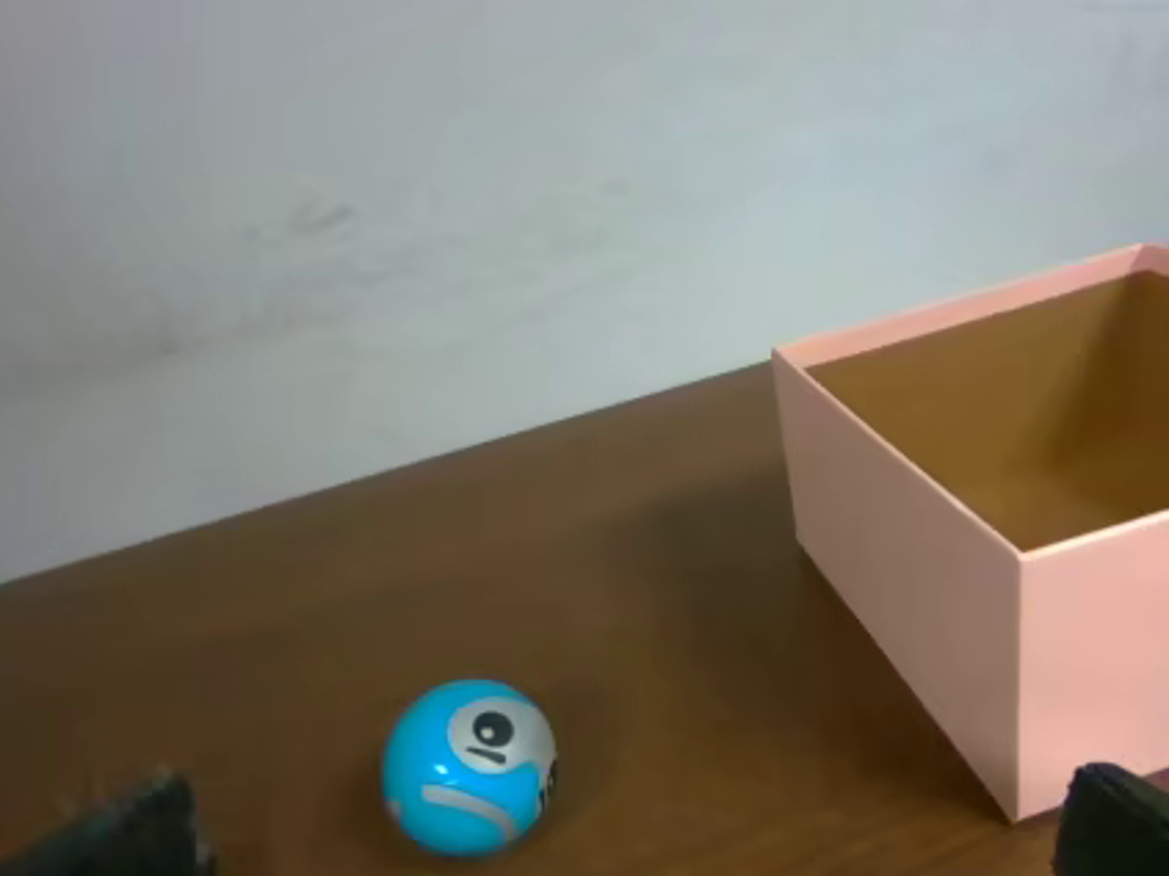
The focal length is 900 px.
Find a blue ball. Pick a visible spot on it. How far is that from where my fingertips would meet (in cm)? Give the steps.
Where the fingertips would meet: pixel (632, 817), depth ≈ 9.5 cm
Blue ball: pixel (468, 758), depth ≈ 28.6 cm
Forward = object depth - fingertip depth = 28.6 - 9.5 = 19.1 cm
Right of the fingertips ≈ -5.4 cm
Down from the fingertips ≈ 4.9 cm
Straight-line distance = √(forward² + right² + down²) = √(19.1² + (-5.4)² + 4.9²) = 20.4 cm
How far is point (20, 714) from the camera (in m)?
0.453
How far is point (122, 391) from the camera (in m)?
0.555
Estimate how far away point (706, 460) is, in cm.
53.7
